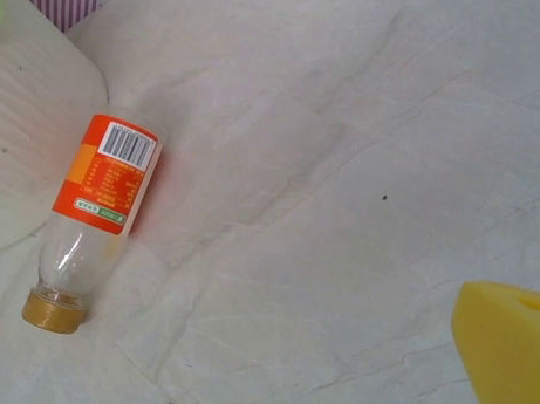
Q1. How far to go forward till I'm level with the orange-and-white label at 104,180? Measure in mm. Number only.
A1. 199

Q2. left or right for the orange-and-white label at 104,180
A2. left

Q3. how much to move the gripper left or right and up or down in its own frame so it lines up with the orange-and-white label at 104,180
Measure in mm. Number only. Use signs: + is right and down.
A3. -77, 94

